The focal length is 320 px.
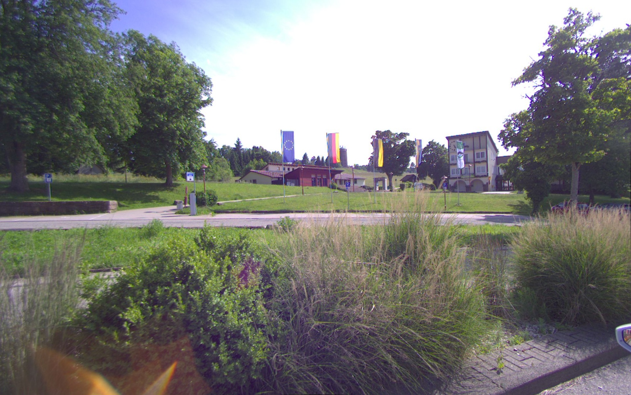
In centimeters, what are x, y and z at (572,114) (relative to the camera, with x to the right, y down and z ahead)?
(1022, -329, 1301)

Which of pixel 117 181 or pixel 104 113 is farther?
pixel 117 181

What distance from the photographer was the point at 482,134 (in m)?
69.9

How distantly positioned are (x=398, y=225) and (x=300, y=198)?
31091 millimetres

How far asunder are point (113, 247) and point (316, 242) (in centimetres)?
623

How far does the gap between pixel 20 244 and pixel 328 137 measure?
2884 centimetres

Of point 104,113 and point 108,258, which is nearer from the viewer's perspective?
point 108,258

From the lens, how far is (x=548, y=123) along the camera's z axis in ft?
44.3

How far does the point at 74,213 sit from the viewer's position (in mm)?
21705

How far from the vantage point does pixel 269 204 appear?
1223 inches

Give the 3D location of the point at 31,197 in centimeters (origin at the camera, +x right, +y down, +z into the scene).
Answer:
(-2034, -20, 2301)

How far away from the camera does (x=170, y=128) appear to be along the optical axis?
31.5 metres

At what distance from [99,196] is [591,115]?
31.8 metres

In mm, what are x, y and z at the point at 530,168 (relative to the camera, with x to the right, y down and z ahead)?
(20663, -2970, 31431)

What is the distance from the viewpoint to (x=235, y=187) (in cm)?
4263

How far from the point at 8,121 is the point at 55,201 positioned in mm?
5963

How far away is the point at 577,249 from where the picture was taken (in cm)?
396

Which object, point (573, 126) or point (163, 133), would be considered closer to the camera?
point (573, 126)

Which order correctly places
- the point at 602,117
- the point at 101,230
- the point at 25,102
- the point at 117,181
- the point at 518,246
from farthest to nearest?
the point at 117,181
the point at 25,102
the point at 602,117
the point at 101,230
the point at 518,246

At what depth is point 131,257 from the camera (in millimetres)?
6737

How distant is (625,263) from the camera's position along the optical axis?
3772mm

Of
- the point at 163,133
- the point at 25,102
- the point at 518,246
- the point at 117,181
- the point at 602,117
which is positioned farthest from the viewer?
the point at 117,181

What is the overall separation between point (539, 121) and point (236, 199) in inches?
1005
